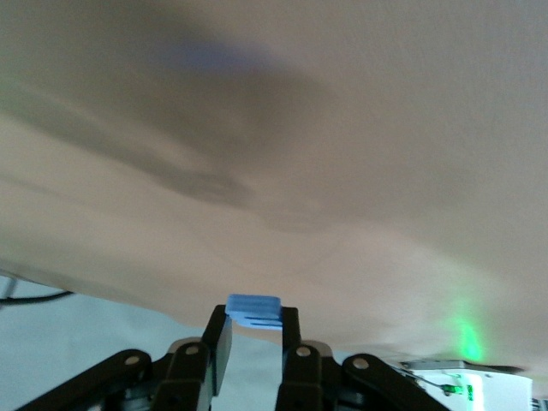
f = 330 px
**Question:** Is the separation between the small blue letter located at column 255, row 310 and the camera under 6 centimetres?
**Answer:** No.

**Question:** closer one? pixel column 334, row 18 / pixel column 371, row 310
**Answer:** Pixel column 334, row 18.

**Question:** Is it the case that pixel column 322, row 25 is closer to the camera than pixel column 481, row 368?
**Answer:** Yes.

